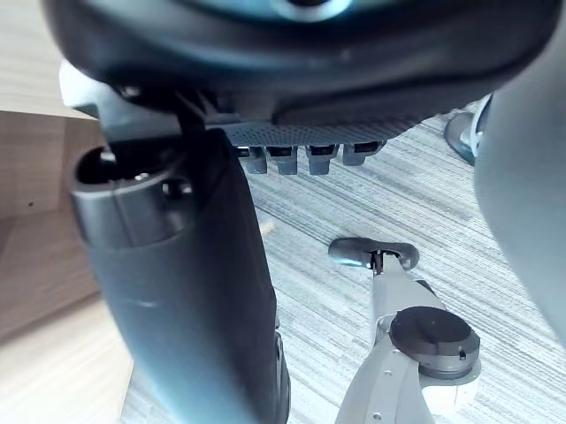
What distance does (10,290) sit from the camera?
0.52 meters

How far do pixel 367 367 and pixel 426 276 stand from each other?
1.343ft

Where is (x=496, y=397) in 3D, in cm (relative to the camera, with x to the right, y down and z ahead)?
(46.4, 40.7, 58.5)

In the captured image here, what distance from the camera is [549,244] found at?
0.14 m

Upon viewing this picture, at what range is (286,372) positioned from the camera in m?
0.11

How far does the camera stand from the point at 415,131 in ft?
1.72

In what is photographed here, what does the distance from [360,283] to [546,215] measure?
0.52 m

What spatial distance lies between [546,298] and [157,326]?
20.0cm

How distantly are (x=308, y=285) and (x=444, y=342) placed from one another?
1.449ft

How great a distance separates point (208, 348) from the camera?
0.06 meters

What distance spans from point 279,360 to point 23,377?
60.7 centimetres

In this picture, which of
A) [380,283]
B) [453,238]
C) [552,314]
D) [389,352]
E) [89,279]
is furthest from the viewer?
[89,279]

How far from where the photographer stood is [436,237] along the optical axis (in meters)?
0.55

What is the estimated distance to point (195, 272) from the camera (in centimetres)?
5.5

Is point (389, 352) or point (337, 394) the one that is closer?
point (389, 352)

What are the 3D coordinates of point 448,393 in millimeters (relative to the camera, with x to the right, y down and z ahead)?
(143, 160, 237)

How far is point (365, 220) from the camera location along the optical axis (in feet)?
1.95

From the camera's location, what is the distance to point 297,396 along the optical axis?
0.77 m

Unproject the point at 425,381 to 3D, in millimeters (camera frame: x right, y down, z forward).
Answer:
(123, 150, 239)

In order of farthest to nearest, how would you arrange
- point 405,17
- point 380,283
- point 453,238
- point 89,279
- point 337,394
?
point 337,394, point 89,279, point 453,238, point 380,283, point 405,17

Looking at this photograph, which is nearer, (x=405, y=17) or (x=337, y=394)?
(x=405, y=17)

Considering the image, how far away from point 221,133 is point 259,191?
60.4 cm

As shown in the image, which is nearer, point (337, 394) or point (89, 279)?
point (89, 279)
